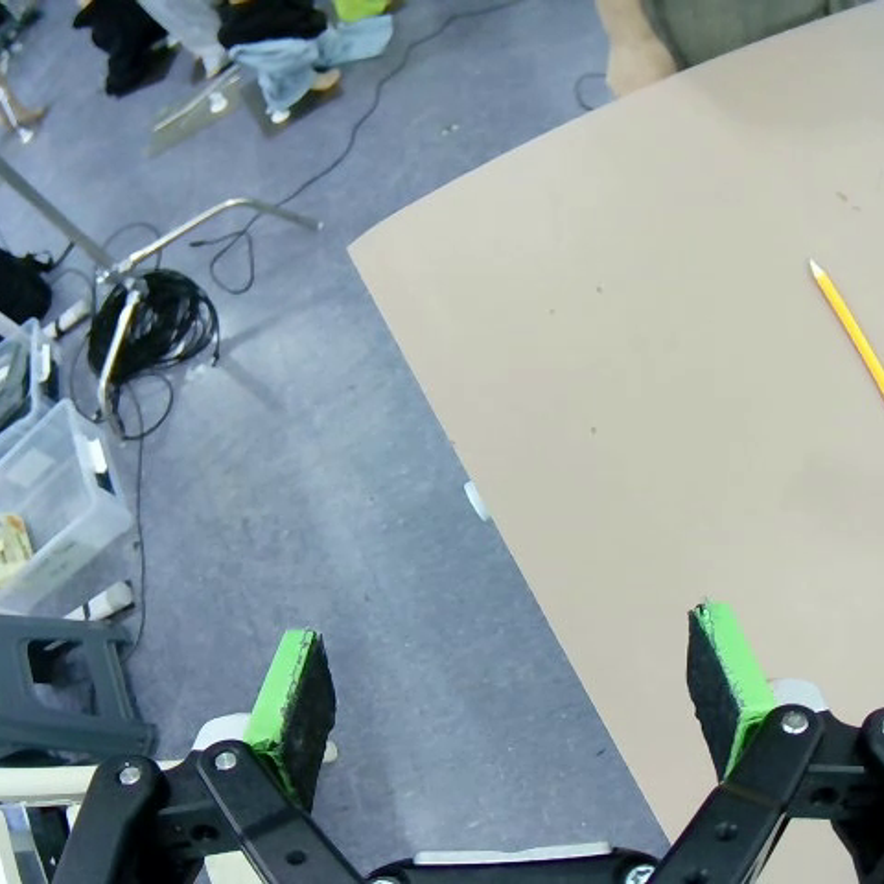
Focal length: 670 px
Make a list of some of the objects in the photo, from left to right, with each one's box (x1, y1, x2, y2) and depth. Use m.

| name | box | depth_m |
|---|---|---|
| black cloth | [74, 0, 168, 98] | 2.096 |
| coiled black cable | [87, 269, 219, 389] | 1.678 |
| light blue cloth | [228, 15, 394, 114] | 1.721 |

